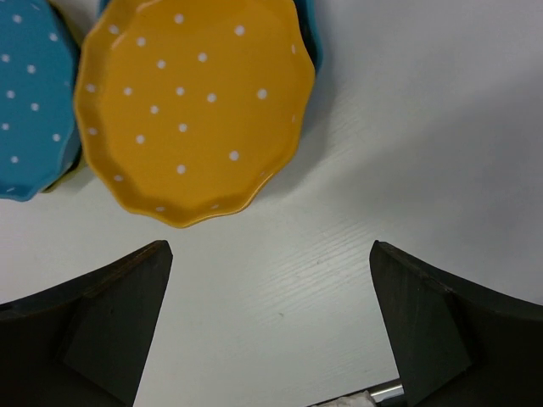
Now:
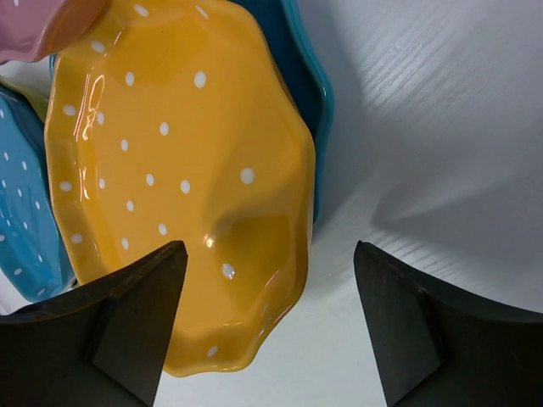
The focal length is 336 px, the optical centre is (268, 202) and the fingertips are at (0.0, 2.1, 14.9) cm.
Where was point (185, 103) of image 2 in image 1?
[226, 45]
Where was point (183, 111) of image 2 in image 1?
[223, 49]
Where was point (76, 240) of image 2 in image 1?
[92, 132]
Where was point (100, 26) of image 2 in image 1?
out of view
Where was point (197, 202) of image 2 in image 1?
[218, 112]
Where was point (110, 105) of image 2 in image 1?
[154, 33]
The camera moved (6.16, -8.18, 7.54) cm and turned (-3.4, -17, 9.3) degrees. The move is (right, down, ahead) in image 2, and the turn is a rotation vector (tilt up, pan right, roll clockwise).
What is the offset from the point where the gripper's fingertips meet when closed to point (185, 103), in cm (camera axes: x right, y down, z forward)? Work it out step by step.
In image 1: (226, 45)
Lens distortion: small
With the camera's turn undone = (226, 45) rotated by (3.4, 17, -9.3) degrees = (299, 22)
Parallax in x = 299 − 185 = 114 px
Pixels from centre = 299 − 268 = 31 px
Depth = (focal length × move right − pixels from centre × move ahead) ÷ parallax = (336 × 6.16 − 31 × 7.54) ÷ 114 = (2069.76 − 233.74) ÷ 114 = 1836.02 ÷ 114 = 16.1 cm
Right of the camera = (x − centre x) × depth ÷ focal length = (185 − 268) × 16.1 ÷ 336 = -4.0 cm
Down from the camera = (y − centre y) × depth ÷ focal length = (103 − 202) × 16.1 ÷ 336 = -4.7 cm
Offset = (right, down, depth) − fingertips = (-4.0, -4.7, 16.1) − (0.0, 2.1, 14.9) = (-4.0, -6.8, 1.2) cm
Is that point where the fingertips would close? no
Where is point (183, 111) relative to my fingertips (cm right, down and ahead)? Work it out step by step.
In image 1: (223, 49)
Lens distortion: small
With the camera's turn undone = (223, 49) rotated by (3.4, 17, -9.3) degrees = (297, 27)
Parallax in x = 297 − 183 = 114 px
Pixels from centre = 297 − 268 = 29 px
Depth = (focal length × move right − pixels from centre × move ahead) ÷ parallax = (336 × 6.16 − 29 × 7.54) ÷ 114 = (2069.76 − 218.66) ÷ 114 = 1851.1 ÷ 114 = 16.2 cm
Right of the camera = (x − centre x) × depth ÷ focal length = (183 − 268) × 16.2 ÷ 336 = -4.1 cm
Down from the camera = (y − centre y) × depth ÷ focal length = (111 − 202) × 16.2 ÷ 336 = -4.4 cm
Offset = (right, down, depth) − fingertips = (-4.1, -4.4, 16.2) − (0.0, 2.1, 14.9) = (-4.1, -6.5, 1.3) cm
Is that point where the fingertips would close? no
